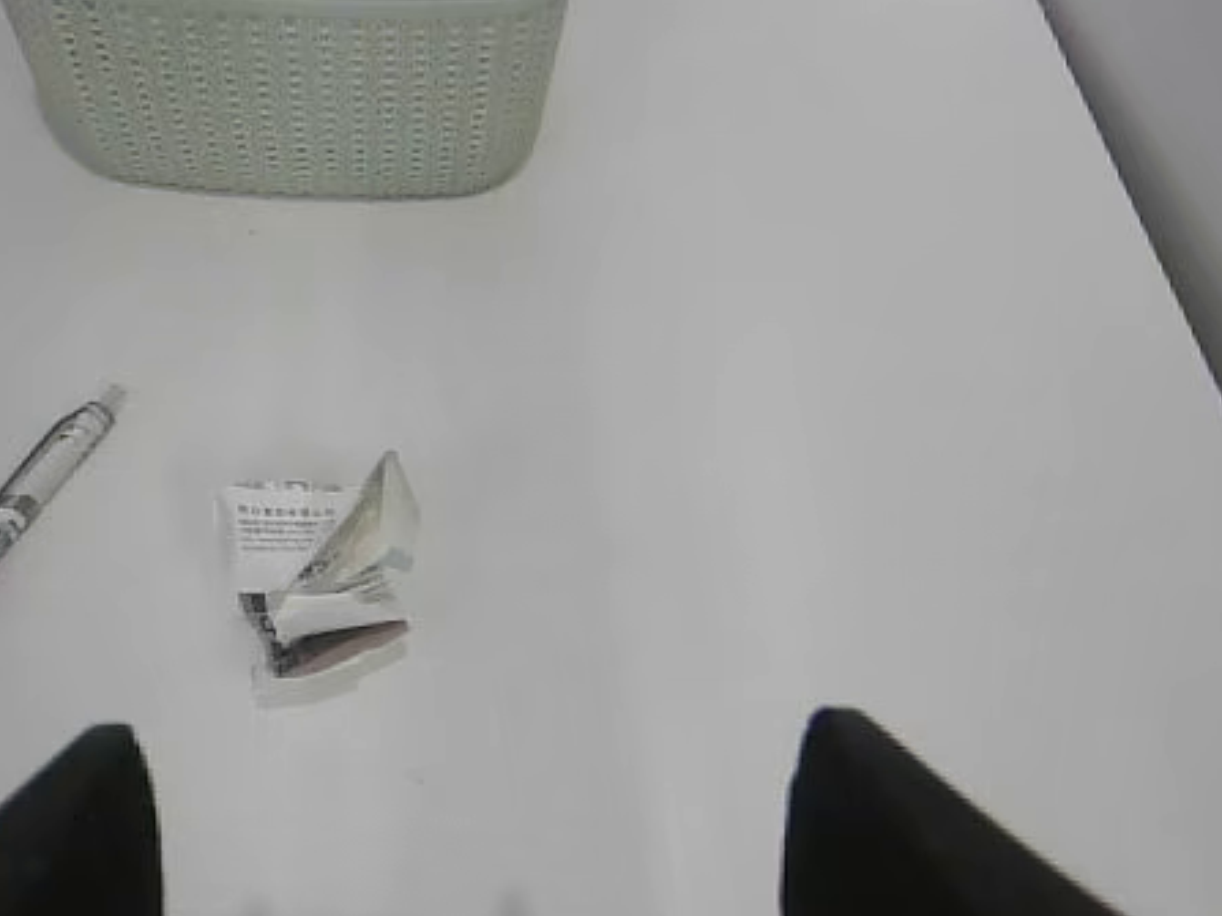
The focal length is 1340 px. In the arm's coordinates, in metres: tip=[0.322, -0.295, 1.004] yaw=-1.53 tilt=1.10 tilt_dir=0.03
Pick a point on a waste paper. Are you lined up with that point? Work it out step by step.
Waste paper: pixel (321, 575)
Going straight down, the gripper lands: below the picture
Error right in the picture ≈ -0.041 m
Error up in the picture ≈ 0.182 m
Picture right, in the arm's axes = (cos(yaw), sin(yaw)) = (cos(-1.53), sin(-1.53)) = (0.041, -0.999)
Picture up, in the arm's axes = (-sin(yaw), cos(yaw)) = (0.999, 0.041)
Move = error right · picture right + error up · picture up = -0.041 · (0.041, -0.999) + 0.182 · (0.999, 0.041) = (0.180, 0.048) m
Goal = tip + move = (0.322, -0.295) + (0.180, 0.048) = (0.502, -0.247) m
Length of the move = √(0.180² + 0.048²) = 0.186 m
Lined up (within 0.02 m)? 0.186 ≥ 0.02, so no
